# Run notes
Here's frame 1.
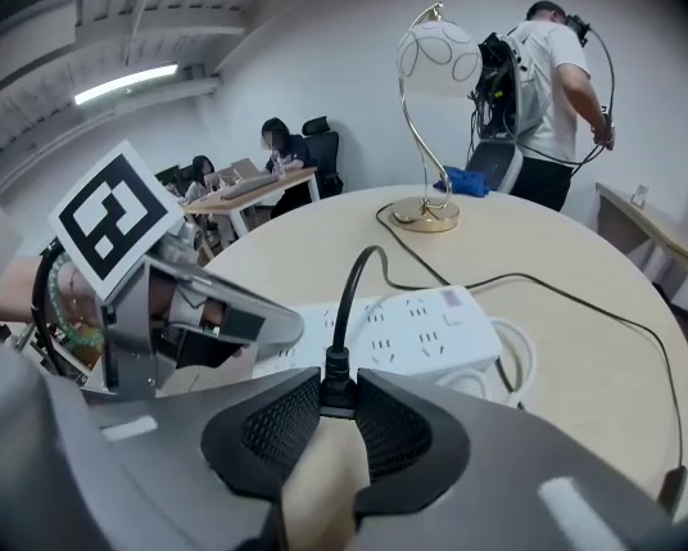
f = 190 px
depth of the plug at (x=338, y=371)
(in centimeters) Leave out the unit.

10.3

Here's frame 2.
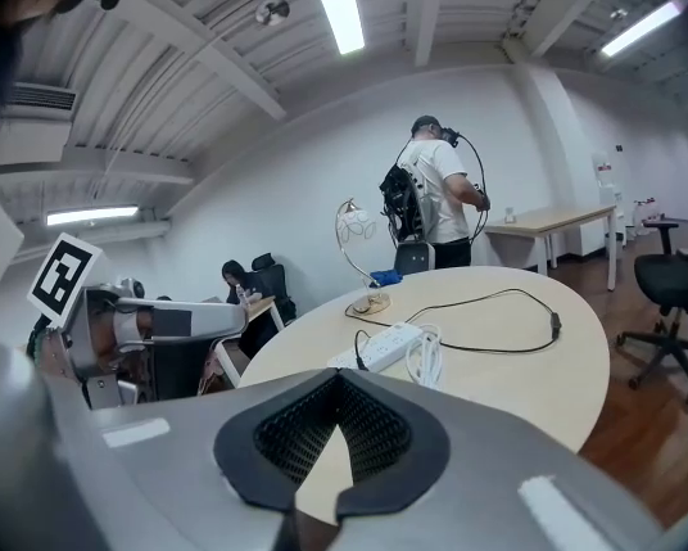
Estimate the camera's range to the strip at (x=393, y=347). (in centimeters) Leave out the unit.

37.5

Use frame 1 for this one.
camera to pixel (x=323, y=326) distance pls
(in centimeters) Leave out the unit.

18.2

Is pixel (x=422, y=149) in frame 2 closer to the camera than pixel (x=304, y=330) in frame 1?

no

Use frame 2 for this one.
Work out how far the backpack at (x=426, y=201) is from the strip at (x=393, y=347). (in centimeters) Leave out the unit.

93.5

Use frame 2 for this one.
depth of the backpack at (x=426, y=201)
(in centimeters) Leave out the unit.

101.7

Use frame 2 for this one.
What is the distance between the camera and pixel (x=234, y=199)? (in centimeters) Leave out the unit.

209.5

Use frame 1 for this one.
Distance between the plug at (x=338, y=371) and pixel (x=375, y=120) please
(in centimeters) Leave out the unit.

183.9

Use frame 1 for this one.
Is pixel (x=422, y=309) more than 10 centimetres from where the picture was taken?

yes

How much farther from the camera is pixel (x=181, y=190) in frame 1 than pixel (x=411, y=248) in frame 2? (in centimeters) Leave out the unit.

62.1

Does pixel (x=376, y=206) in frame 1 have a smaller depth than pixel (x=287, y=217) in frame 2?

yes

